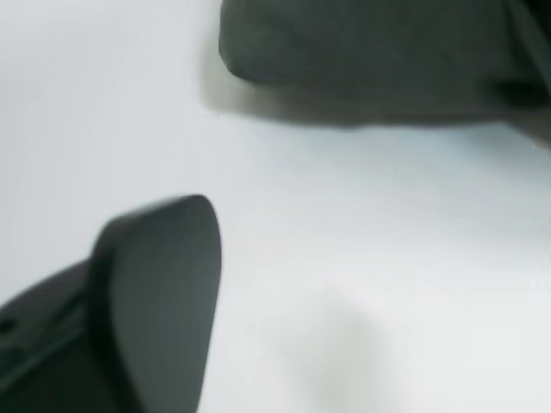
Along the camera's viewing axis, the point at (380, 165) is 25 cm out.
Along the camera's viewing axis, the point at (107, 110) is 29 cm out.
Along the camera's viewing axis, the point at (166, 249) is 10 cm out.
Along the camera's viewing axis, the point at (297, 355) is 21 cm out.
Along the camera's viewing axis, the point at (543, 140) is 24 cm out.
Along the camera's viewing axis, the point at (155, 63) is 30 cm out.
